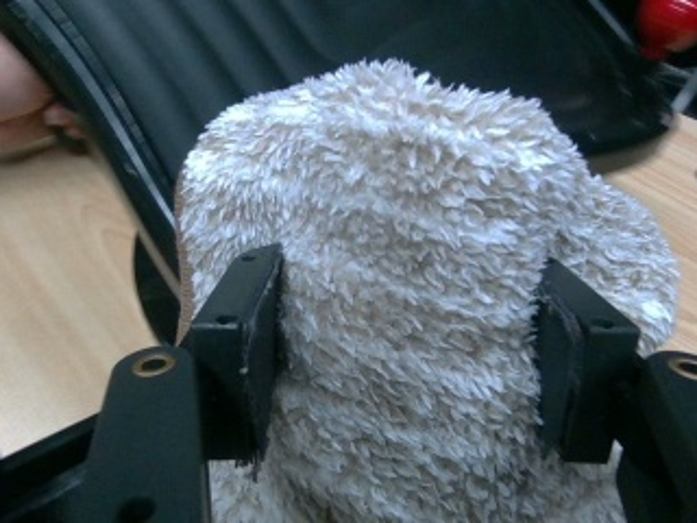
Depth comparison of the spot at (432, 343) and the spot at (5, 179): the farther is the spot at (5, 179).
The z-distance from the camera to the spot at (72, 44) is 187mm.
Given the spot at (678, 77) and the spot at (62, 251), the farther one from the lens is the spot at (678, 77).
